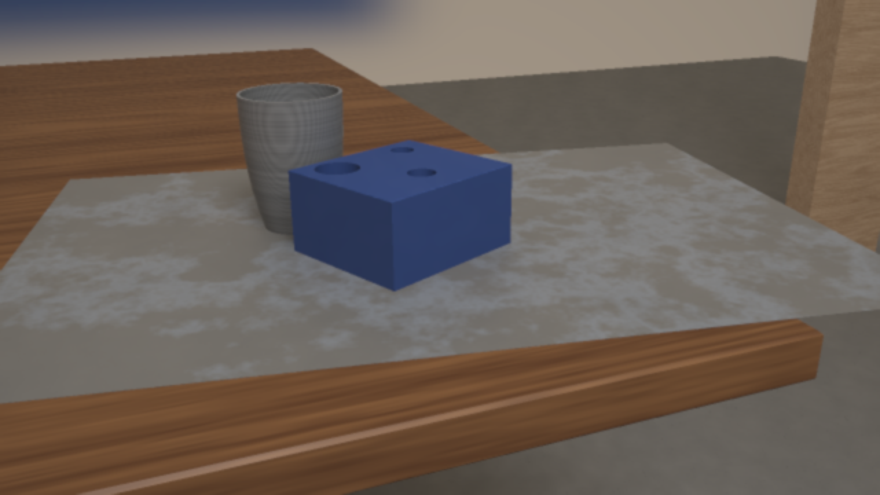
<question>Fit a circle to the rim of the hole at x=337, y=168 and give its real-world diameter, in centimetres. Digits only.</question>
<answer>2.9</answer>
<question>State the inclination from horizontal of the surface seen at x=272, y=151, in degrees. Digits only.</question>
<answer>86</answer>
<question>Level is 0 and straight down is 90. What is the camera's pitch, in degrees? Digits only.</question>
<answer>21</answer>
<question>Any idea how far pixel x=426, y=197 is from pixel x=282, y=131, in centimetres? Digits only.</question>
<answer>11.7</answer>
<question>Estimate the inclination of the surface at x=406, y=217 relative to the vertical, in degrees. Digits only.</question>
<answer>0</answer>
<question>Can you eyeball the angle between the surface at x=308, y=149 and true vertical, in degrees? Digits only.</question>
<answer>4</answer>
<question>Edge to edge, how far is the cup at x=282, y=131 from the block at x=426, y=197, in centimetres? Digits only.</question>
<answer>0.7</answer>
